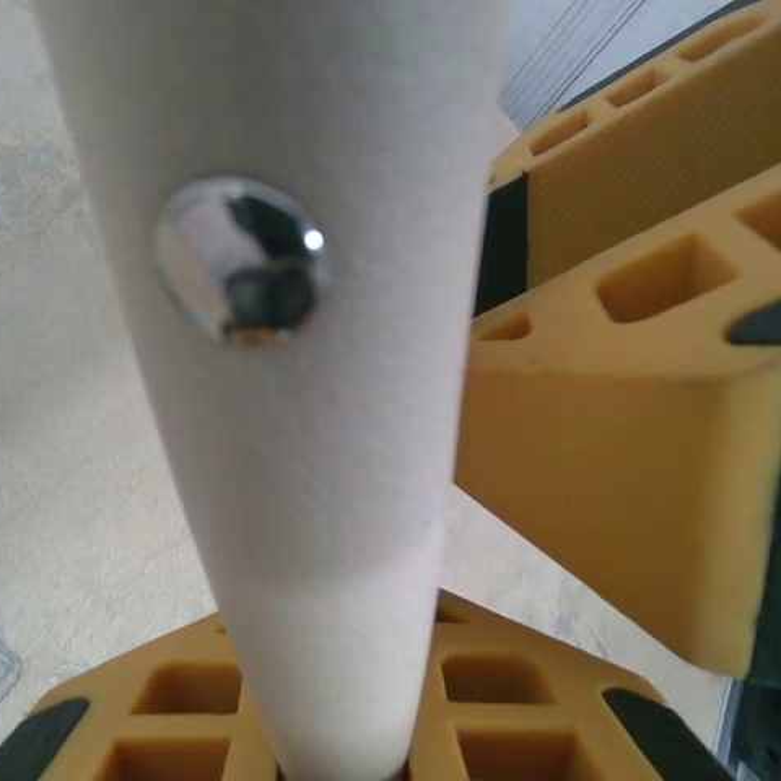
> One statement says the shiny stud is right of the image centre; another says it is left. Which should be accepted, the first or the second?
The second.
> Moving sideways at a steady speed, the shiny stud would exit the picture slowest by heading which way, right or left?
Right.
